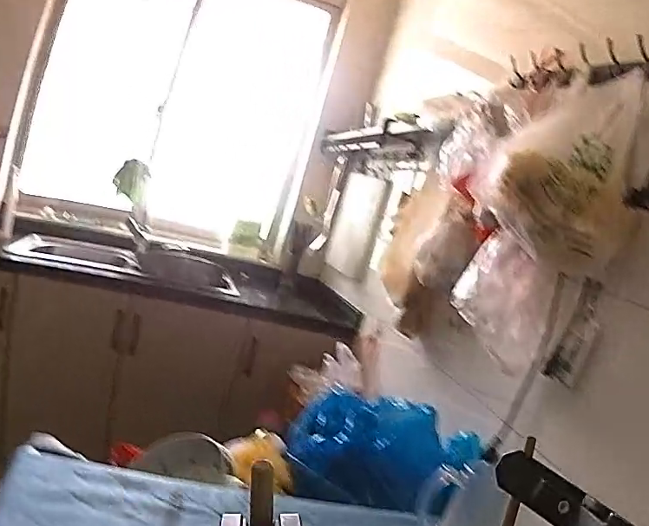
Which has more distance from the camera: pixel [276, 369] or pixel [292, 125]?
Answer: pixel [292, 125]
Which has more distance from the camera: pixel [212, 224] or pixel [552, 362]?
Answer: pixel [212, 224]
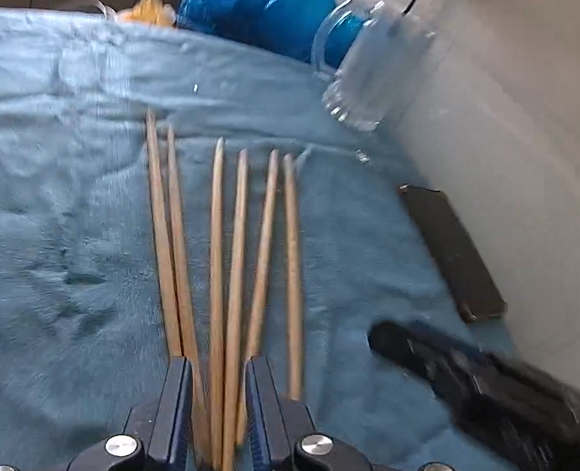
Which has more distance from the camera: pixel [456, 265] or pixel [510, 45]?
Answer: pixel [510, 45]
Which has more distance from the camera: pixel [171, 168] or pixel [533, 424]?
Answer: pixel [171, 168]
